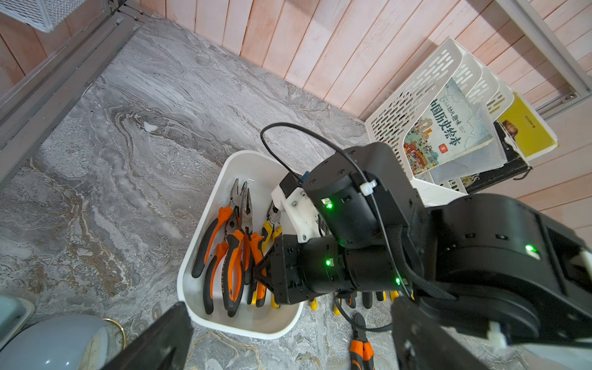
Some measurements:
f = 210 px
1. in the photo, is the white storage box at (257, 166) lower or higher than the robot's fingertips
higher
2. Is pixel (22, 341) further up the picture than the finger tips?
no
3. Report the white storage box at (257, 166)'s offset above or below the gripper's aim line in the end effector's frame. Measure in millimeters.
down by 49
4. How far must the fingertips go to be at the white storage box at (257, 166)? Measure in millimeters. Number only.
306
